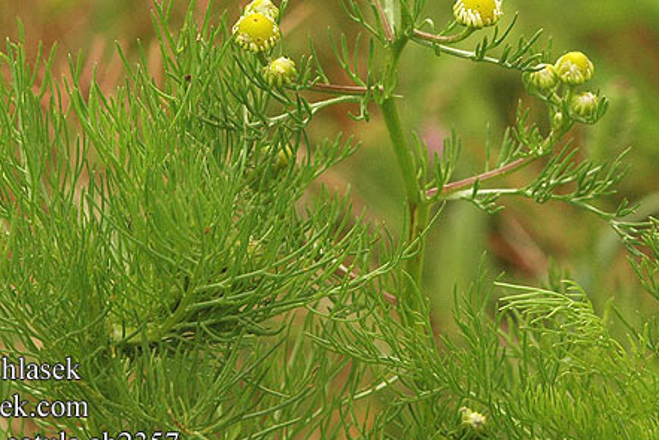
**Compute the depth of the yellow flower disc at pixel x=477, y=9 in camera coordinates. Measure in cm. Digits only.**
32.1

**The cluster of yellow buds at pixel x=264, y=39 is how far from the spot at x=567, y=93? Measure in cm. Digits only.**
5.4

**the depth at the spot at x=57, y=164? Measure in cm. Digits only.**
32.5

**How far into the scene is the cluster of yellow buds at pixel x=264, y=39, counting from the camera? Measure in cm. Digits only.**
32.1

